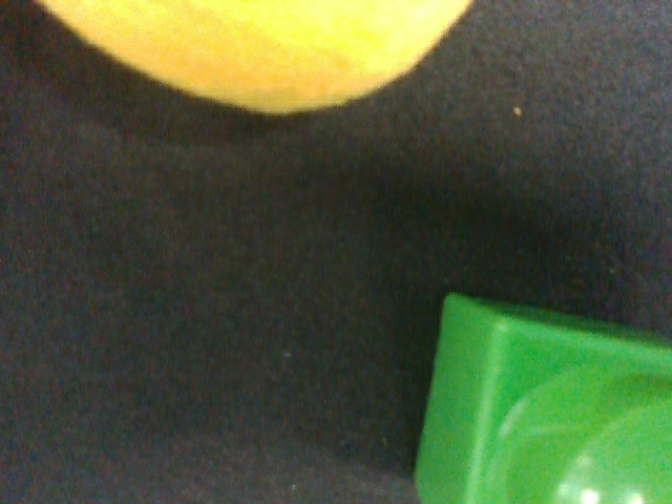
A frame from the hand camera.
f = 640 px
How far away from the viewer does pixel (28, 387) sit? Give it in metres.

0.105 m

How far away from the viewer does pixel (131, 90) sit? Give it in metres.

0.104 m

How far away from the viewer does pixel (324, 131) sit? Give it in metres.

0.104 m

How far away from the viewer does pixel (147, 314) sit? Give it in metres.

0.104 m

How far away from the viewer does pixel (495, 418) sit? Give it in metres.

0.066 m

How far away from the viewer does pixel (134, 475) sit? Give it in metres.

0.104 m

